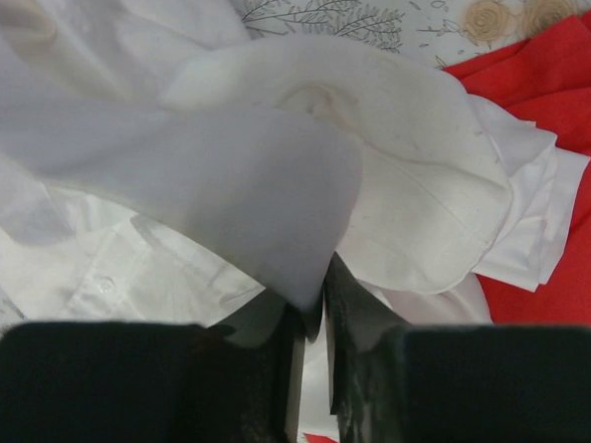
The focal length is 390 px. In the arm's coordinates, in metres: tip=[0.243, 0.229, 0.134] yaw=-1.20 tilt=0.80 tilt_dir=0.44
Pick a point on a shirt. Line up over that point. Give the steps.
Shirt: pixel (523, 195)
Spot straight below the gripper: (331, 223)
Offset right in the image ≈ 0.099 m
Offset up in the image ≈ 0.022 m
Image right, in the arm's axes = (cos(yaw), sin(yaw)) = (cos(-1.20), sin(-1.20)) = (0.362, -0.932)
Image up, in the arm's axes = (-sin(yaw), cos(yaw)) = (0.932, 0.362)
Move = offset right × image right + offset up × image up = 0.099 × (0.362, -0.932) + 0.022 × (0.932, 0.362) = (0.056, -0.084) m
New position = tip + move = (0.243, 0.229) + (0.056, -0.084) = (0.299, 0.145) m
Distance to move = √(0.056² + (-0.084)²) = 0.101 m
Lined up before moving (within 0.02 m)? 0.101 ≥ 0.02, so no
